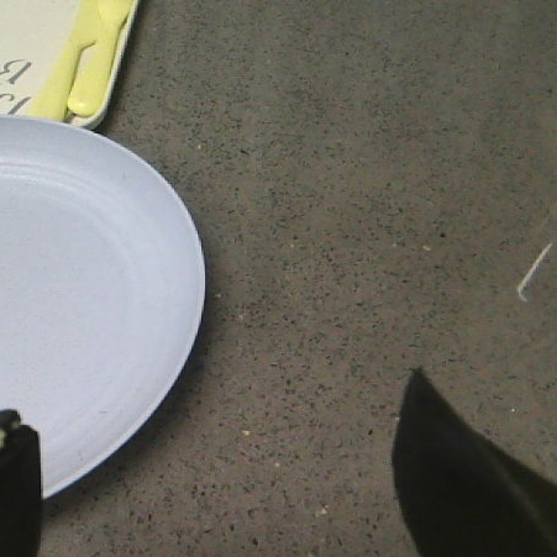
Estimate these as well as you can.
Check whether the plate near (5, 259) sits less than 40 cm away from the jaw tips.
Yep

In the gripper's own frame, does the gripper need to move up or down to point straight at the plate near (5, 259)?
Down

